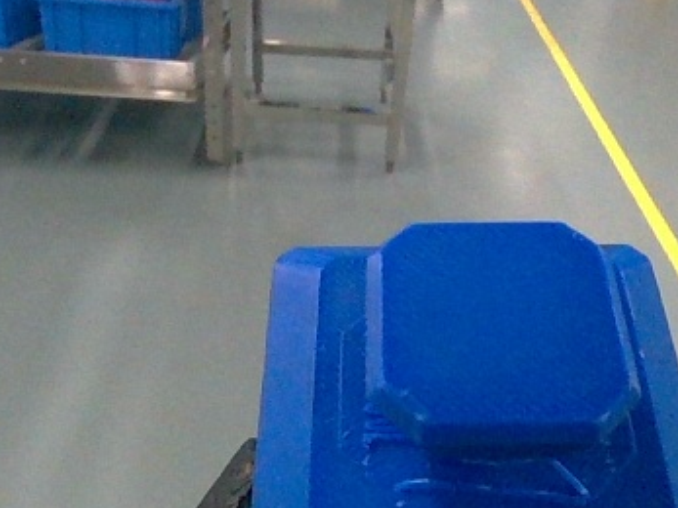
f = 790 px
<question>Which has the larger depth value, the spot at pixel 665,503 or the spot at pixel 20,24? Answer in a sentence.</question>
<answer>Of the pair the spot at pixel 665,503 and the spot at pixel 20,24, the one farther out is the spot at pixel 20,24.</answer>
<question>Which has the larger depth value, the spot at pixel 643,309 or the spot at pixel 26,61? Answer in a sentence.</question>
<answer>Of the pair the spot at pixel 643,309 and the spot at pixel 26,61, the one farther out is the spot at pixel 26,61.</answer>
<question>Which has the larger depth value, the spot at pixel 647,452 or the spot at pixel 223,28? Answer in a sentence.</question>
<answer>Of the pair the spot at pixel 647,452 and the spot at pixel 223,28, the one farther out is the spot at pixel 223,28.</answer>
<question>Could you estimate how far the spot at pixel 407,456 is from the camera? A rough figure will do. Answer in a sentence.</question>
<answer>The distance between the lens and the spot at pixel 407,456 is 3 inches.</answer>
<question>Please give distance of the spot at pixel 643,309 from the spot at pixel 223,28. A rough figure will do. Answer in a sentence.</question>
<answer>The straight-line distance between the spot at pixel 643,309 and the spot at pixel 223,28 is 91 inches.</answer>
<question>Taking depth into account, what's the distance between the spot at pixel 407,456 and the spot at pixel 665,503? A rough figure will do. Answer in a sentence.</question>
<answer>distance from the spot at pixel 407,456 to the spot at pixel 665,503 is roughly 1 inch</answer>
